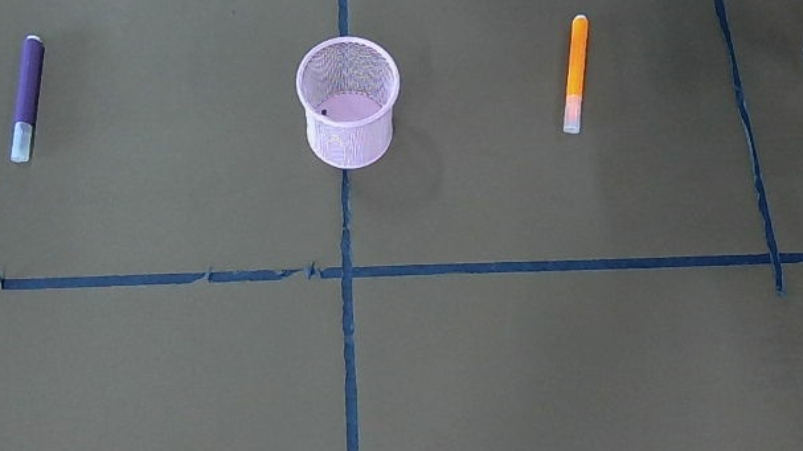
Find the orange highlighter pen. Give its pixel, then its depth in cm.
(577, 74), 92.1 cm
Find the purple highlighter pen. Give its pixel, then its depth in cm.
(32, 60), 89.9 cm
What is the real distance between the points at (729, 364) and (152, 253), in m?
0.530
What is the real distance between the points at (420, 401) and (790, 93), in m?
0.489
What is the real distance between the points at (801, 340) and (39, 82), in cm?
75.8
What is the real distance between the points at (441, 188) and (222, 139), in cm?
21.7
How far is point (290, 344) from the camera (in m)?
0.807
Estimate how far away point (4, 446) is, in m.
0.758
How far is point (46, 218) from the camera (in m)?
0.844
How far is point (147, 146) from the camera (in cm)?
87.8
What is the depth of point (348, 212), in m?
0.856
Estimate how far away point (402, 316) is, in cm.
81.8
